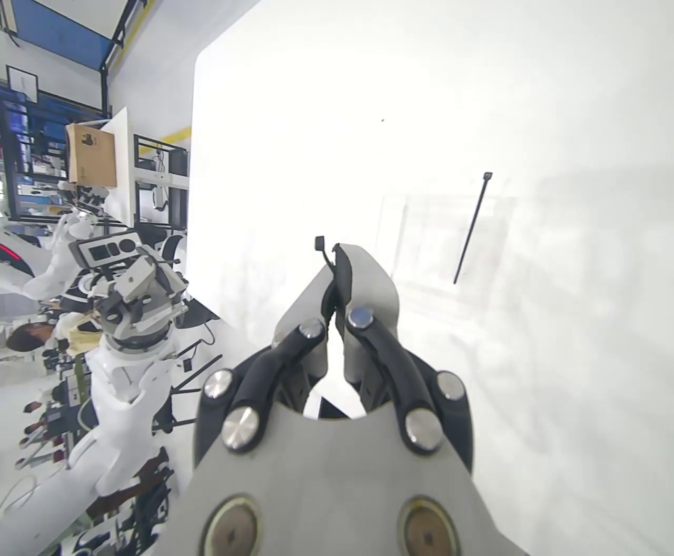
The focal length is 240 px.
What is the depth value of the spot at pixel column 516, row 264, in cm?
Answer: 19.2cm.
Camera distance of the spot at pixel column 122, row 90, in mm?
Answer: 3330mm.
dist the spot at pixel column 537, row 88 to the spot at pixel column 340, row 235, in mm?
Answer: 227mm.
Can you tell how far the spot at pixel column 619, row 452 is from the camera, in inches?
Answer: 6.2in.
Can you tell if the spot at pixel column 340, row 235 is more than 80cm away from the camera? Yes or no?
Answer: No.
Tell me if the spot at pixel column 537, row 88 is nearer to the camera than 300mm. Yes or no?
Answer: Yes.
